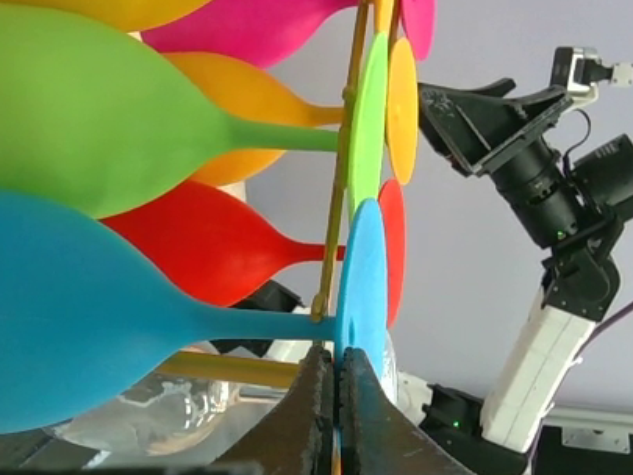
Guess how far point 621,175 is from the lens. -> Close to 52.8 cm.
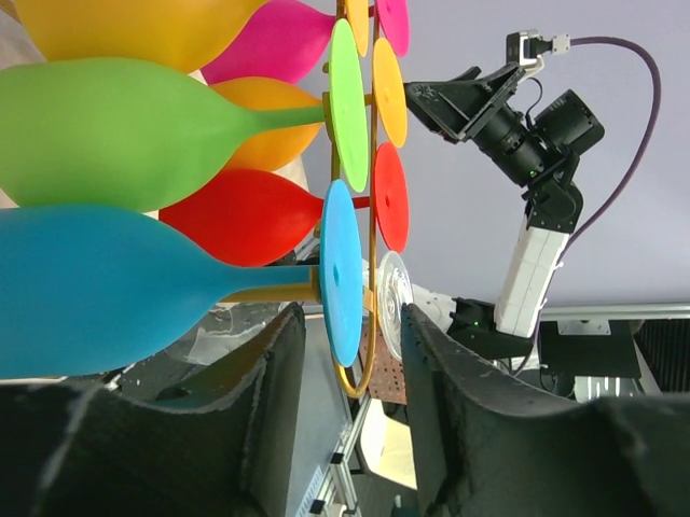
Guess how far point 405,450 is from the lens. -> Close to 226.8 cm.
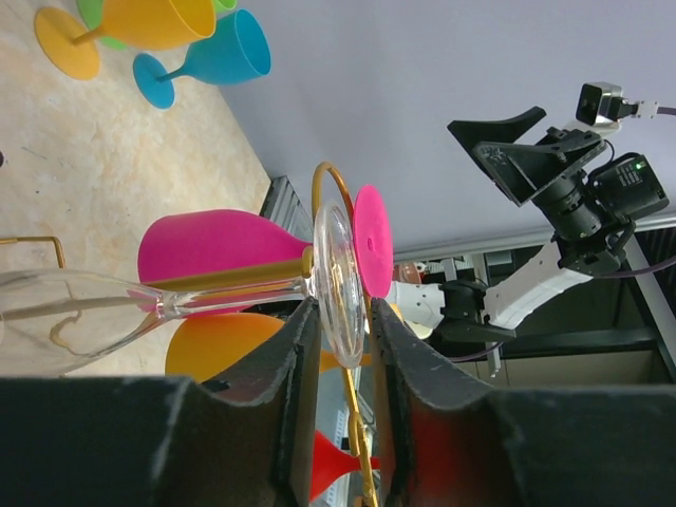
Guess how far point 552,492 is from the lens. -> Close to 2.9 cm.
